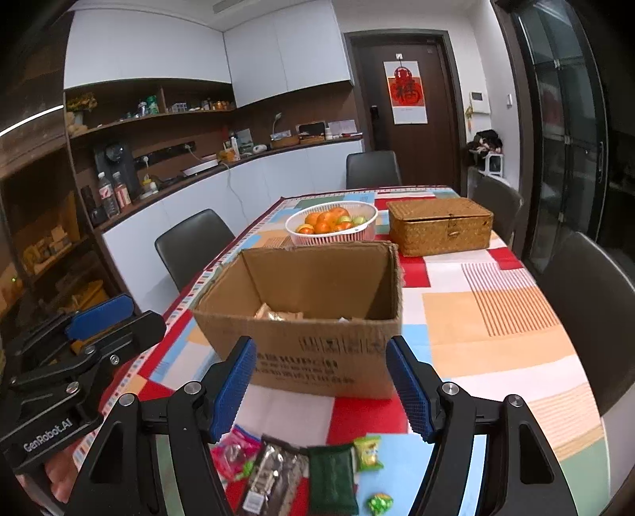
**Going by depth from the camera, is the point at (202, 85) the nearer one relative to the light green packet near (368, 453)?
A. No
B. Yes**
A

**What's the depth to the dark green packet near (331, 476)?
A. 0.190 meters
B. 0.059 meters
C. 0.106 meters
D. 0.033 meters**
A

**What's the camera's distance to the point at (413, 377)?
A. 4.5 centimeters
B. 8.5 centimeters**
B

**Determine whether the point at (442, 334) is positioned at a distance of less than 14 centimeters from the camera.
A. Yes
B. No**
B

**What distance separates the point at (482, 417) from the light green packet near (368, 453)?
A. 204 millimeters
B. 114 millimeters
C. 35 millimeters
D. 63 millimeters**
A

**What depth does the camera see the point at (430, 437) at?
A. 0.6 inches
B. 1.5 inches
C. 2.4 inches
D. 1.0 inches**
C

